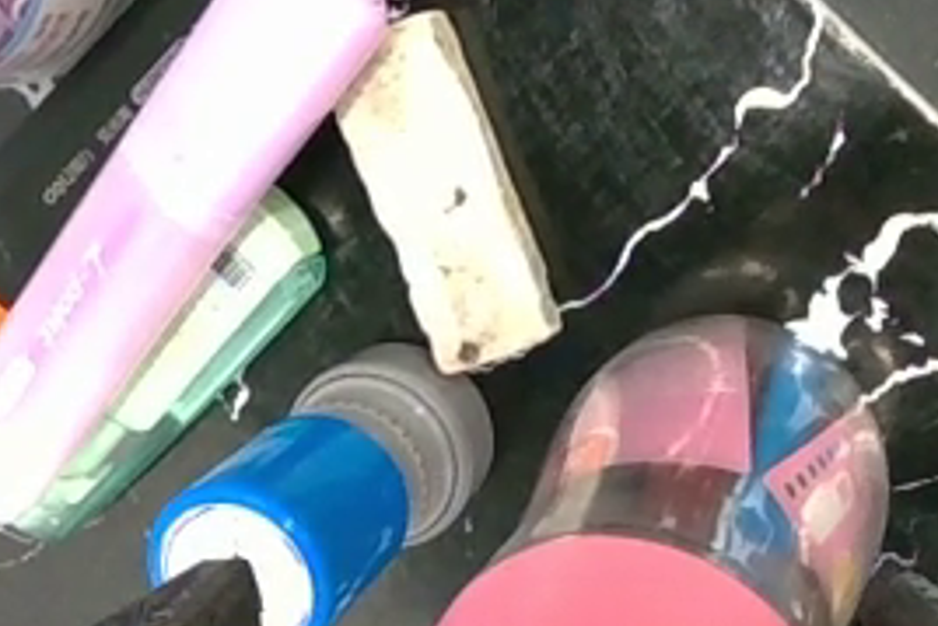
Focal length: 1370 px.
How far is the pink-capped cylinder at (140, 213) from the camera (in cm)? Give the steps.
Physical size ≈ 2.1 cm
Opposite edges: (97, 185), (214, 262)
Apparent size = √((214 − 97)² + (262 − 185)²) = 140 px
Distance from the camera = focal length × physical size / apparent size = 1370 × 2.1 / 140 = 20.6 cm
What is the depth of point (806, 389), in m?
0.190
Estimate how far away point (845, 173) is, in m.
0.209
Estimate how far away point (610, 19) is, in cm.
21.0
